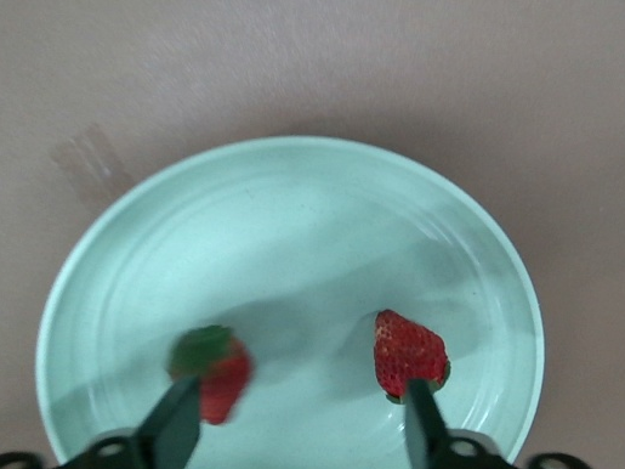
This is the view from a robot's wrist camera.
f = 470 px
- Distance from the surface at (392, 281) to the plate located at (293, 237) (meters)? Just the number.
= 0.046
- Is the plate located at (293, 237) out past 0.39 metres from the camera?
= no
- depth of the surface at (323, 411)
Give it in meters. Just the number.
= 0.212
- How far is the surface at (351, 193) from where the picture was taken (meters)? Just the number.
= 0.185
